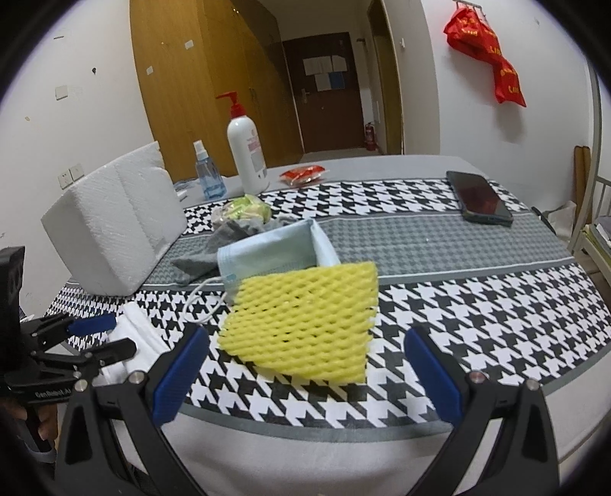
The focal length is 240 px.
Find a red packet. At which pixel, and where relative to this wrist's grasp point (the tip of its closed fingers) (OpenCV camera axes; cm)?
(304, 173), offset (-0.5, -18.6, 25.9)

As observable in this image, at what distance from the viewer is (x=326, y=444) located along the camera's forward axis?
10.2 cm

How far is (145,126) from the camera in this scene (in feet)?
3.853

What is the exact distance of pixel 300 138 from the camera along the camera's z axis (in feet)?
11.495

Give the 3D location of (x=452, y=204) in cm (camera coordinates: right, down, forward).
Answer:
(20.5, -7.7, 27.6)

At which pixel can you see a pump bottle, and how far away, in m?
(247, 152), 0.361 m

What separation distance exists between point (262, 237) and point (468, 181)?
341 millimetres

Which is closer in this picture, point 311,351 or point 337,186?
point 311,351

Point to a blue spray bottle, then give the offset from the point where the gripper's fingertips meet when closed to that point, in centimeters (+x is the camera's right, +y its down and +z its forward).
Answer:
(209, 176), offset (-19.8, -20.5, 29.6)

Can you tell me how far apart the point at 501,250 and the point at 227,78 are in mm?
1805

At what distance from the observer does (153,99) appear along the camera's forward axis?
42.67 inches

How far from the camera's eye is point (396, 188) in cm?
33.6

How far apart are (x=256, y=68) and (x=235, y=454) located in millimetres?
2558

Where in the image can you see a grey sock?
(213, 252)

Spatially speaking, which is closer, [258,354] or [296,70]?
[258,354]

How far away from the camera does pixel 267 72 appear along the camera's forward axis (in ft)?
6.502

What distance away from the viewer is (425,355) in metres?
0.084

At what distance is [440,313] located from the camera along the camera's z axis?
155 mm

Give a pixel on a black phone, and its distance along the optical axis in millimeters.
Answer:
(480, 199), 253 millimeters

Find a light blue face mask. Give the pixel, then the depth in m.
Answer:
(274,252), 0.199 m

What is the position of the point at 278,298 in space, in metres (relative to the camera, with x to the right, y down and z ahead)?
(-0.019, 0.027, 0.158)

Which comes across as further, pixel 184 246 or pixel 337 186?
pixel 337 186

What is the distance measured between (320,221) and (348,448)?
24.9cm
